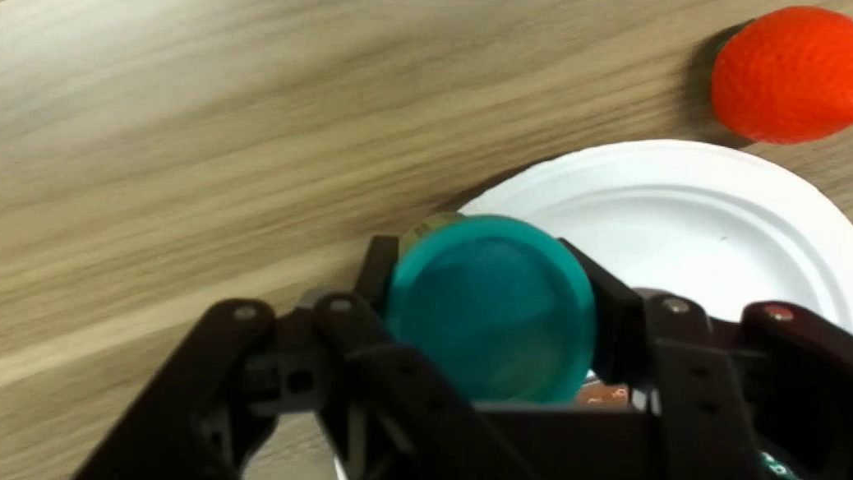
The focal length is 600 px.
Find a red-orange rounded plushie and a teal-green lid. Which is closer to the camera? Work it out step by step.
Red-orange rounded plushie: pixel (796, 76), depth ~ 17.6 cm
Teal-green lid: pixel (492, 311), depth ~ 14.6 cm
Compare the depths: 14.6 < 17.6
Closer: teal-green lid
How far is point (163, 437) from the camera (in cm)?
8.7
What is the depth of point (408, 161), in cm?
21.9
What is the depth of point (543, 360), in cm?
14.5
